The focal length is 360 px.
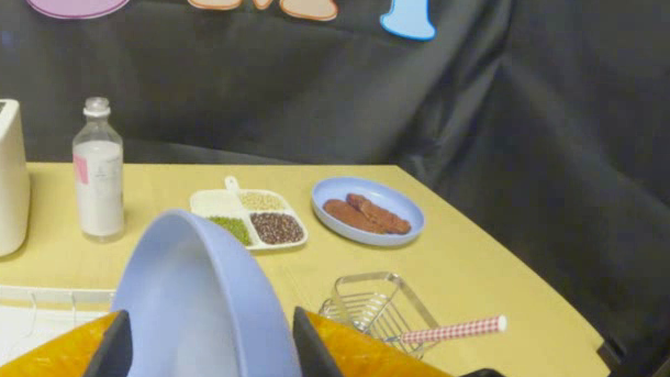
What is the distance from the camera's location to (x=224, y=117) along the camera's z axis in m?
0.772

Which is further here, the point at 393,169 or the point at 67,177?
the point at 393,169

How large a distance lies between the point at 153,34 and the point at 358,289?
2.155ft

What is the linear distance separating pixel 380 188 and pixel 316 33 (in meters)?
0.425

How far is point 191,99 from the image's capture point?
2.345 ft

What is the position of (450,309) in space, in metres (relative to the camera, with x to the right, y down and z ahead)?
(0.173, 0.186, 0.459)

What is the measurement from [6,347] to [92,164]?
24.8 centimetres

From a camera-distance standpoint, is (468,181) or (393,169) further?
(468,181)

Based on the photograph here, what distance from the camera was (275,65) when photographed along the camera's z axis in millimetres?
760

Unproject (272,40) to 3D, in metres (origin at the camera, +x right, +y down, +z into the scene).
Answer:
(-0.118, -0.375, 0.725)

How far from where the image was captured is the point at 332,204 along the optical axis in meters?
0.622

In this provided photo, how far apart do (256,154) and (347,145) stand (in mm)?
238

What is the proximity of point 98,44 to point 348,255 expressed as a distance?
65.6cm

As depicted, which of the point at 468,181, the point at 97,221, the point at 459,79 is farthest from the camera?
the point at 468,181

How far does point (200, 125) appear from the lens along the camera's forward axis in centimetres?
75.8

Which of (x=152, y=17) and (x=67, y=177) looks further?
(x=152, y=17)

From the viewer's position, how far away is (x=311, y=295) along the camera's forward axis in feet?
1.399

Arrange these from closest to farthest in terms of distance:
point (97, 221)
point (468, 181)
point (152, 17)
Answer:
1. point (97, 221)
2. point (152, 17)
3. point (468, 181)

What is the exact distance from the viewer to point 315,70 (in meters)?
0.811

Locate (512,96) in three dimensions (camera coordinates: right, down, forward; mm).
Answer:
(591, -312, 1013)

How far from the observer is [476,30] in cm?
94.3

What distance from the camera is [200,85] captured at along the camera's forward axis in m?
0.707

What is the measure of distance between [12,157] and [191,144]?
1.617ft
